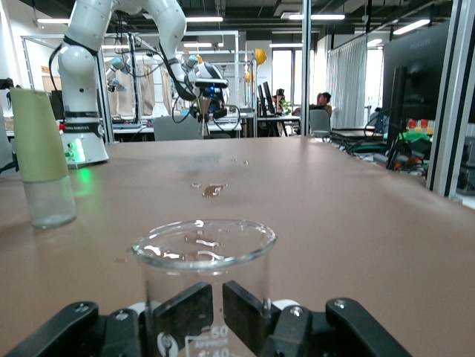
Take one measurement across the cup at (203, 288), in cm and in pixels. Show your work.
Actual size ≈ 4.5 cm
Edges: (146, 288), (267, 288)
Apparent size = 267 − 146 = 121 px
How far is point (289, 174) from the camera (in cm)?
84.2
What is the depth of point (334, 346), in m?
0.093
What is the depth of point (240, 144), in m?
1.463
